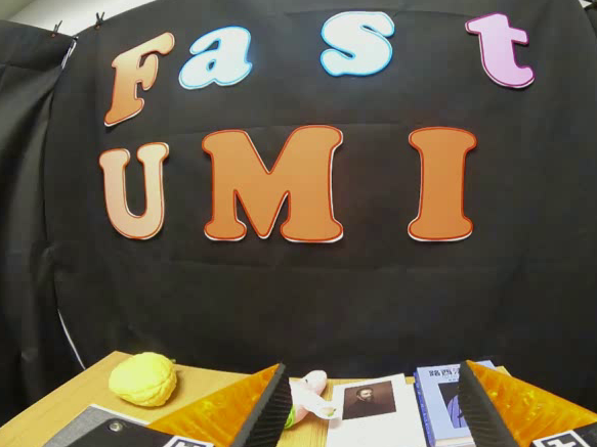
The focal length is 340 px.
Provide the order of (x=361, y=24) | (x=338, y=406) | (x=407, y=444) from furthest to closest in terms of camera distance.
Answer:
(x=361, y=24), (x=338, y=406), (x=407, y=444)

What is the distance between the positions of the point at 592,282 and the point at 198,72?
131.1 cm

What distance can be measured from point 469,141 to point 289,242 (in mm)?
522

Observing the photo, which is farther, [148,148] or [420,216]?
[148,148]

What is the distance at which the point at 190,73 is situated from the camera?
2.844 feet

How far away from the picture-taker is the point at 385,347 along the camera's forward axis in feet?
2.571

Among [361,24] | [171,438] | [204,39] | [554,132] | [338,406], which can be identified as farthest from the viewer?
[204,39]

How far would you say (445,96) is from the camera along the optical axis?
0.713 m

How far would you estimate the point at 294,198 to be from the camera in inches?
31.45

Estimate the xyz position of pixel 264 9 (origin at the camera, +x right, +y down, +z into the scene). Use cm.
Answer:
(-14.6, -72.3, 80.8)

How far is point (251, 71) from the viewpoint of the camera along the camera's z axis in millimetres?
819

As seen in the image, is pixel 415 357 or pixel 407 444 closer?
pixel 407 444

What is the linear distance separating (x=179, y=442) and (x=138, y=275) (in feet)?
3.219

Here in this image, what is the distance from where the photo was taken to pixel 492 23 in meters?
0.665

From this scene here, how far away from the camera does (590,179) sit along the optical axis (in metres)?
0.630

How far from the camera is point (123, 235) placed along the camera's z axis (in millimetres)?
944

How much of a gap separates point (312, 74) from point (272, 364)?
2.903ft

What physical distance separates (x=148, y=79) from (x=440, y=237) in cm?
102.1

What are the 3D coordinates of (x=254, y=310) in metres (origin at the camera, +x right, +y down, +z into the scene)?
(-0.122, 0.257, 0.851)

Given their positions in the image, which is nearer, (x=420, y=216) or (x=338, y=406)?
(x=338, y=406)

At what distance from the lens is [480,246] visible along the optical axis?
71.8 cm

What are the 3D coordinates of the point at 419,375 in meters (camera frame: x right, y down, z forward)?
(0.214, 0.334, 0.544)

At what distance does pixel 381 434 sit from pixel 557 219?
0.710m
